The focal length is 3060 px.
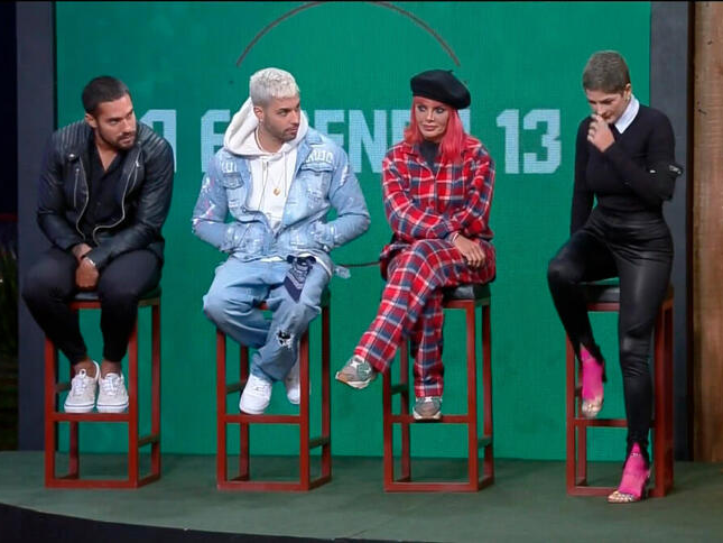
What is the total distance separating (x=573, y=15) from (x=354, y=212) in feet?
5.09

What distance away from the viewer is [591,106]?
1038 centimetres

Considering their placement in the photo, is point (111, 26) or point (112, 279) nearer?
point (112, 279)

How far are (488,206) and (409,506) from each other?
43.5 inches

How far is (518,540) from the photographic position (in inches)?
334

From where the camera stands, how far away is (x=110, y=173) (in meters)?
10.4

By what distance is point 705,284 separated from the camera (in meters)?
11.3

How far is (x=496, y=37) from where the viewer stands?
37.7 feet

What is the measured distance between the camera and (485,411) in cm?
1039

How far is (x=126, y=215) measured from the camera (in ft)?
34.3

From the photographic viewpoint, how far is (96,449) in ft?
39.7

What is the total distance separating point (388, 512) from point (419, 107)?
1438mm

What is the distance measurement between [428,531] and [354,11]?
343cm

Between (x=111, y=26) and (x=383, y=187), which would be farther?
(x=111, y=26)

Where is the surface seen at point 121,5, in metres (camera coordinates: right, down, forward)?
(-0.94, -1.04, 11.96)

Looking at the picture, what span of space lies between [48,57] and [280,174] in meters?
1.96

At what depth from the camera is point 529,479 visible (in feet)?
34.7

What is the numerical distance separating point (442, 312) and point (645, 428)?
759 millimetres

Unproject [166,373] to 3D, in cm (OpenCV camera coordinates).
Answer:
(-76, 40, 1199)

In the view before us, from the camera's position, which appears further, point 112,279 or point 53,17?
point 53,17

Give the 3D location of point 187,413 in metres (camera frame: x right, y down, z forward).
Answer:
(-0.68, 0.56, 11.98)
